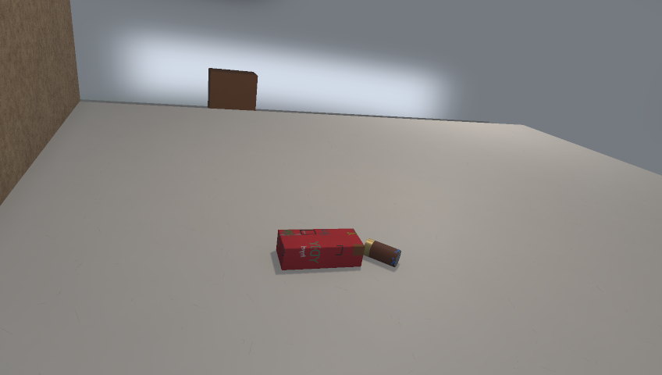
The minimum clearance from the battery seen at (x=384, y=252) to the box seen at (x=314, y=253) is 9 millimetres.
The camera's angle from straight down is 67 deg.
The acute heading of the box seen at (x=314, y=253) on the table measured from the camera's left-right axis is 16 deg.
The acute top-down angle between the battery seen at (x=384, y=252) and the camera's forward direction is 65 deg.
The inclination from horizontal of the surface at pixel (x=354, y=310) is 0 deg.
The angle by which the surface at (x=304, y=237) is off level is 0 deg.
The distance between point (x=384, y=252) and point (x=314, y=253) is 104 millimetres.
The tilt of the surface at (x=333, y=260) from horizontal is 90 deg.
